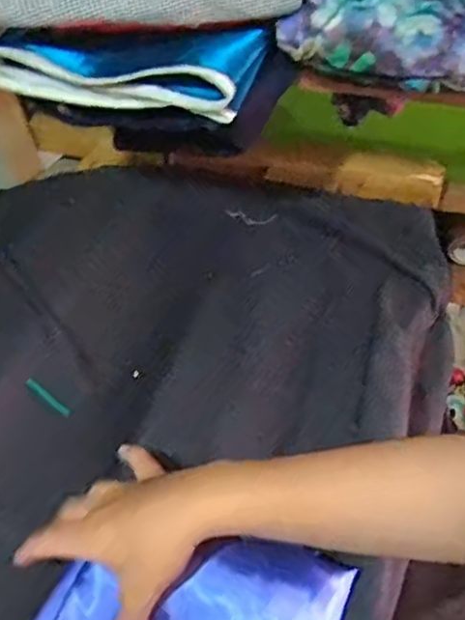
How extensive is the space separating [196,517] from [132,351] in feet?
0.806

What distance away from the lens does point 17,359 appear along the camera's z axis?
657mm

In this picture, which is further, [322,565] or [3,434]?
[3,434]

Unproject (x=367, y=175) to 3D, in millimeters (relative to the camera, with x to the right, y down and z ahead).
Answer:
(160, -160, 758)

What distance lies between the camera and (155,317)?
656 millimetres

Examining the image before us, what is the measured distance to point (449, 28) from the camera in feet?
1.472

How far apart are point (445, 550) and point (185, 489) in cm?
16.4

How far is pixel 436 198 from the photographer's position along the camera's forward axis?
739 mm

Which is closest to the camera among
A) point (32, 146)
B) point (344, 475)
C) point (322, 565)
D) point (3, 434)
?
point (344, 475)

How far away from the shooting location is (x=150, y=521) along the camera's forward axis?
438mm

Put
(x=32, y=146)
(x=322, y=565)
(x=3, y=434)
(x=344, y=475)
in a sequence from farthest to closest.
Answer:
(x=32, y=146)
(x=3, y=434)
(x=322, y=565)
(x=344, y=475)

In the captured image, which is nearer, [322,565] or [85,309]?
[322,565]

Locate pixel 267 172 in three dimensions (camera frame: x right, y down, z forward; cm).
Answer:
(4.3, -17.1, 80.1)

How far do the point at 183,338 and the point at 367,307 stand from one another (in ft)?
0.589

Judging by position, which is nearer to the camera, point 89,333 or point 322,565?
point 322,565

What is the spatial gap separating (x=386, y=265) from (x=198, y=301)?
0.188 metres

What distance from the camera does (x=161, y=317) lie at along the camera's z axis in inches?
25.81

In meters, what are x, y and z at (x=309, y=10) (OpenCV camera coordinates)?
(0.057, -0.227, 0.469)

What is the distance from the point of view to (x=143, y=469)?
0.508 m

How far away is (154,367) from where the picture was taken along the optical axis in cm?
64.5

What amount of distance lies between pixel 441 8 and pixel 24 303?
47.8 cm

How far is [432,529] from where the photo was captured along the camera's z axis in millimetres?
410

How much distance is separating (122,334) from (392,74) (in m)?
0.351
